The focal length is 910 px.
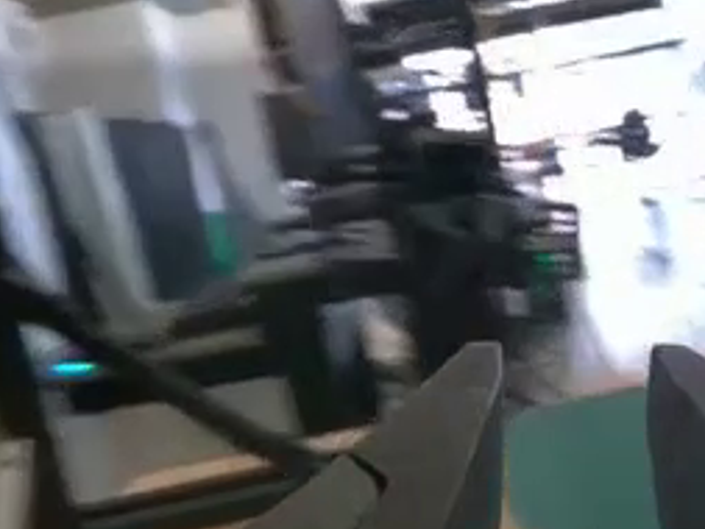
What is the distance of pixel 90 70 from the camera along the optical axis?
5067 mm

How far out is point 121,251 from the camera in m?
4.82

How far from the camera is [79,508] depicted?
31.76 inches

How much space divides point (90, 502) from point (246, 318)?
0.47 meters

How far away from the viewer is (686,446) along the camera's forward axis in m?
0.09

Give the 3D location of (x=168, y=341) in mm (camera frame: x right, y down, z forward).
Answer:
(-244, 103, 1302)

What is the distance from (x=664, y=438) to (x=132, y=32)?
5.26m

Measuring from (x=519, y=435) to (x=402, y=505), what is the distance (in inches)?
16.40

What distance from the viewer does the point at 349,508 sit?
65 millimetres

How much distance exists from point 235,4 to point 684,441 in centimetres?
518.5

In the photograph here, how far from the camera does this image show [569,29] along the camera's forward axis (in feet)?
16.16

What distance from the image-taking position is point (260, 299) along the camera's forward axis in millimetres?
1255

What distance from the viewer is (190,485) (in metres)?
0.83

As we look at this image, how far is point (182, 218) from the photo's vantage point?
5145 mm

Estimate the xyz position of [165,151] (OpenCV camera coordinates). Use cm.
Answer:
(-99.1, -62.4, 515.3)

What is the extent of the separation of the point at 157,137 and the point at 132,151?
0.15m

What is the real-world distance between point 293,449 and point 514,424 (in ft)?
1.20

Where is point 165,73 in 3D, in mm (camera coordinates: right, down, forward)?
(-978, -1036, 5058)
